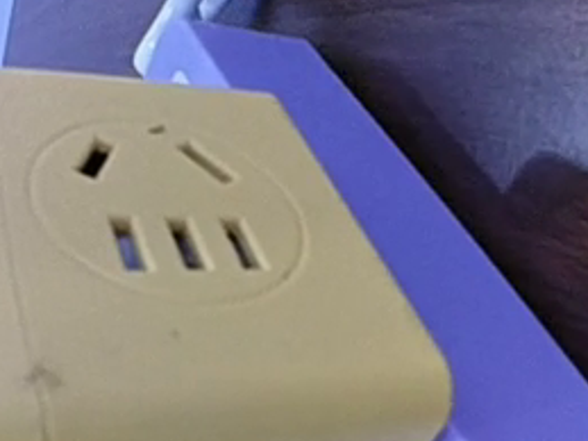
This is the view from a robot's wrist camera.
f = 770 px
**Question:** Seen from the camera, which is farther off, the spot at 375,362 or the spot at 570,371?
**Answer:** The spot at 570,371 is the farther one.

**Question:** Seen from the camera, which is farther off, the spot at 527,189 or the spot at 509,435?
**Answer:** The spot at 527,189 is the farther one.

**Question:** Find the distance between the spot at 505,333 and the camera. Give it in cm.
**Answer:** The depth is 10.1 cm.

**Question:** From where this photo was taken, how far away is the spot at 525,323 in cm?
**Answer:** About 10.5 cm from the camera.

